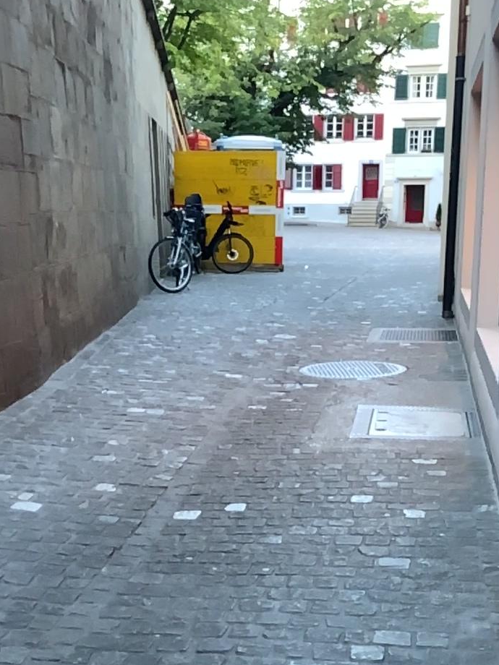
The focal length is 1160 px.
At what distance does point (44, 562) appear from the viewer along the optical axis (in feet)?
12.4

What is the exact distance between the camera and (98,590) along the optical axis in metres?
3.56

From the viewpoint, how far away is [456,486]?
15.0ft

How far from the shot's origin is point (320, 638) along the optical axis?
124 inches

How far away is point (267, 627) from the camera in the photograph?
128 inches

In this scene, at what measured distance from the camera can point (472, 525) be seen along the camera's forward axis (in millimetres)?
4111

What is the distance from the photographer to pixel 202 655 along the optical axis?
3067 millimetres
